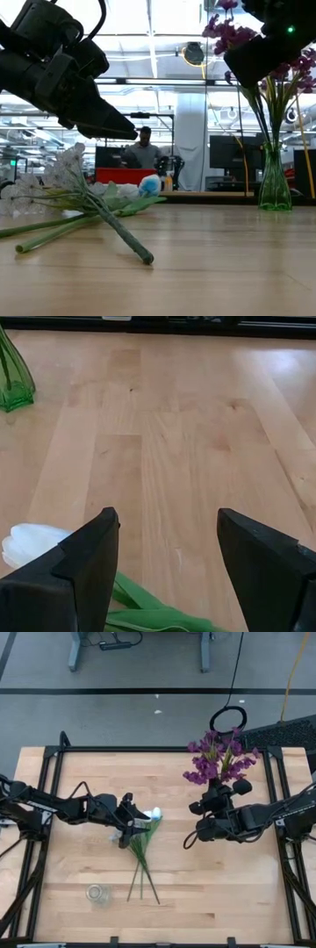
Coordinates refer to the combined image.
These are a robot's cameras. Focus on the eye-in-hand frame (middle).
[request] How much do the fingers need to go left or right to get in line with the white bud @ [35, 546]?
[reply] 7 cm left
[request] How far should the end effector advance along its axis to be level with the white bud @ [35, 546]?
[reply] 4 cm
